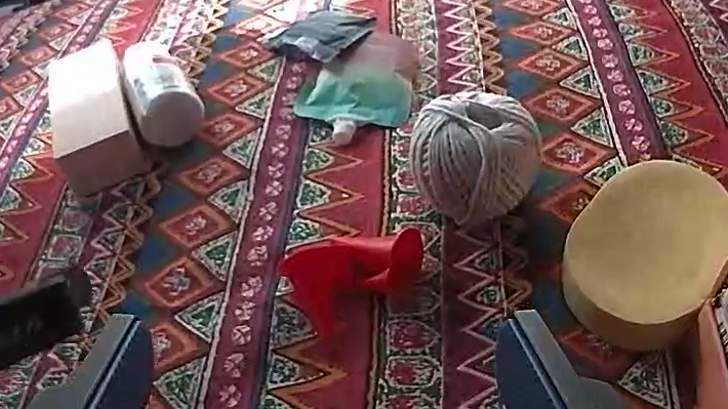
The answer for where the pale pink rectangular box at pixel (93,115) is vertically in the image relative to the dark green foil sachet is down.
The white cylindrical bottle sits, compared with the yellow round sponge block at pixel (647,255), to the left in the photo.
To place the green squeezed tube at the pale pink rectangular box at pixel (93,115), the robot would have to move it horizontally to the left in the image.
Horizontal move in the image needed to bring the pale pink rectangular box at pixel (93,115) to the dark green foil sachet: right.
